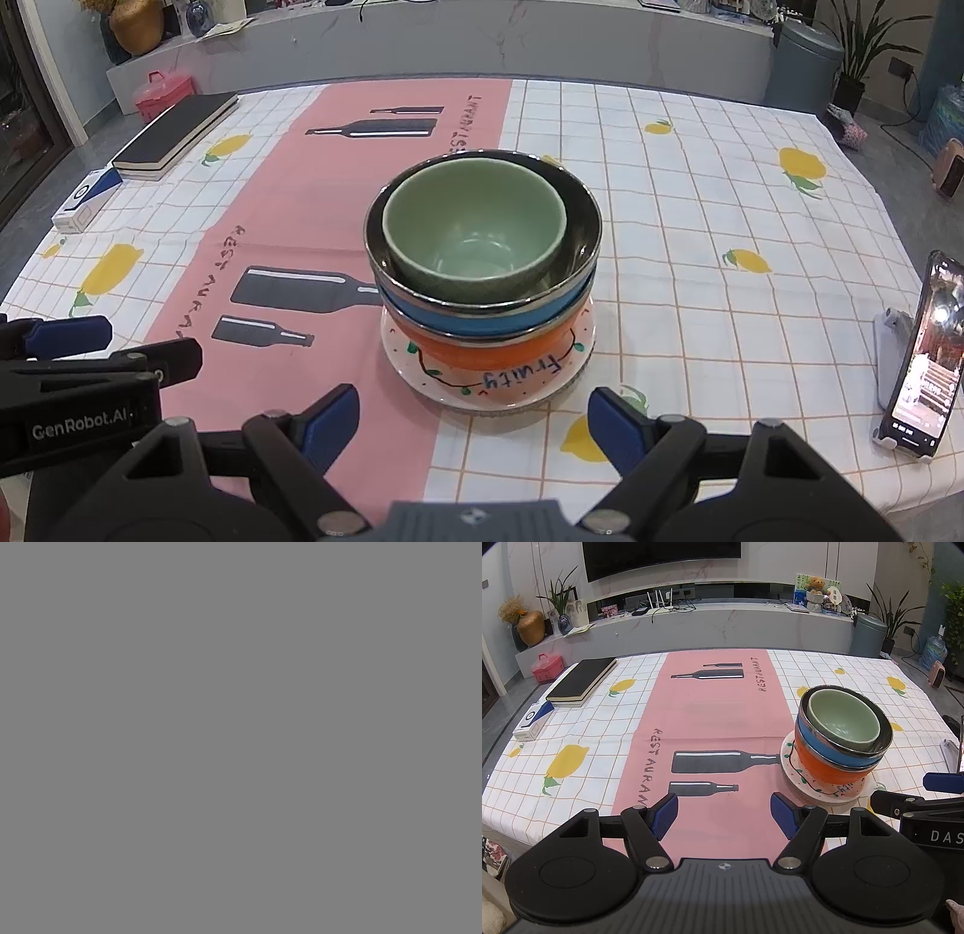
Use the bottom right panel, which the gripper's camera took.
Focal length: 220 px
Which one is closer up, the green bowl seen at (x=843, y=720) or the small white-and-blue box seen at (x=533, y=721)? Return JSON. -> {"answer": "green bowl"}
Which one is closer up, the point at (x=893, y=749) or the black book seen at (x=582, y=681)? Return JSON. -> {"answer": "point at (x=893, y=749)"}
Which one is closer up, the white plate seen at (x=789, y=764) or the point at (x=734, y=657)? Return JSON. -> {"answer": "white plate seen at (x=789, y=764)"}
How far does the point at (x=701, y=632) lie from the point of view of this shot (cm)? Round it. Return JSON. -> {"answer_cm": 147}
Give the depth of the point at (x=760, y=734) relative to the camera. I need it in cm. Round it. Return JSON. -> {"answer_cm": 38}
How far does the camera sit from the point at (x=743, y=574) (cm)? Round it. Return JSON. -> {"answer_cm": 134}
